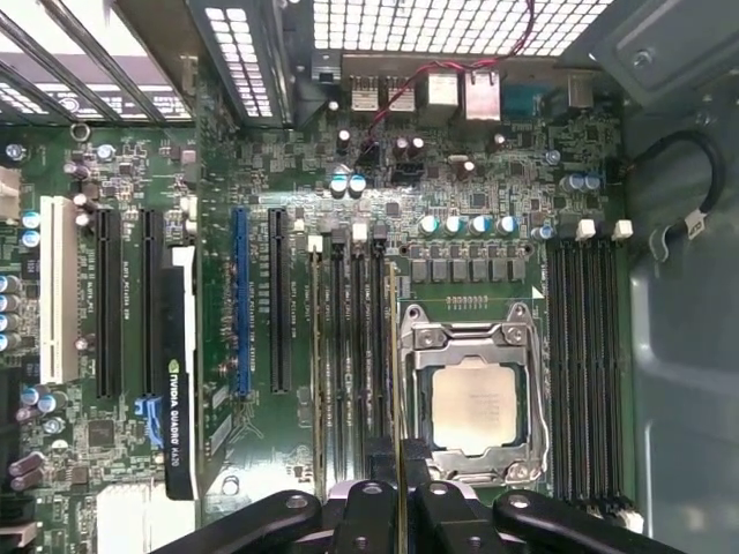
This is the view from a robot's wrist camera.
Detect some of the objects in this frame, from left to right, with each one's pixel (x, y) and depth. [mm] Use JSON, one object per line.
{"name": "blue capacitor", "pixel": [30, 238], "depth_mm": 210}
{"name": "blue capacitor", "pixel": [30, 221], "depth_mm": 211}
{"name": "white PCI slot", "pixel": [59, 284], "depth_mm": 206}
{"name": "black PCIe slot", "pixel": [107, 223], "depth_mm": 212}
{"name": "black PCIe slot", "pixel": [152, 221], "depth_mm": 214}
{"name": "blue PCIe slot", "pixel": [239, 215], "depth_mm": 219}
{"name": "black PCIe slot", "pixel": [278, 248], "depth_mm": 225}
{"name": "green motherboard", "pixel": [292, 277], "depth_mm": 229}
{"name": "black PCIe slot", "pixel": [338, 290], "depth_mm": 229}
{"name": "black PCIe slot", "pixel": [358, 277], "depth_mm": 230}
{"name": "black PCIe slot", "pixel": [378, 302], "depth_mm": 231}
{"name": "red wire", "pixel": [521, 43], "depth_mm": 186}
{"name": "blue capacitor", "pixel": [545, 232], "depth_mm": 235}
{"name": "blue capacitor", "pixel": [573, 182], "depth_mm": 238}
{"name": "blue capacitor", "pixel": [592, 182], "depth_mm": 238}
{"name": "black cable", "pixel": [714, 154], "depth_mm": 189}

